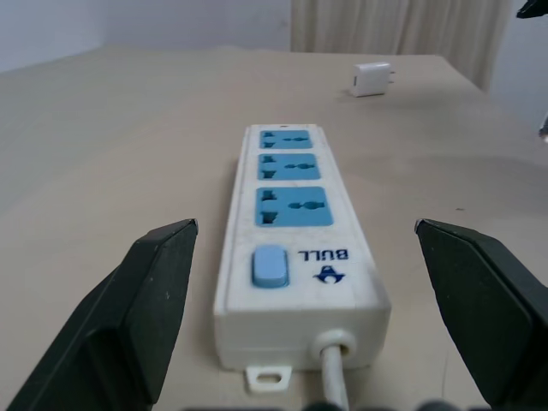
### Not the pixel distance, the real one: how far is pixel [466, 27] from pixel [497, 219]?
about 49 inches

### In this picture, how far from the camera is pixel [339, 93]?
about 17 inches

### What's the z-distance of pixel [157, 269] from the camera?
about 3 inches

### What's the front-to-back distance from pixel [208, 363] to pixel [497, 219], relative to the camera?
about 3 inches

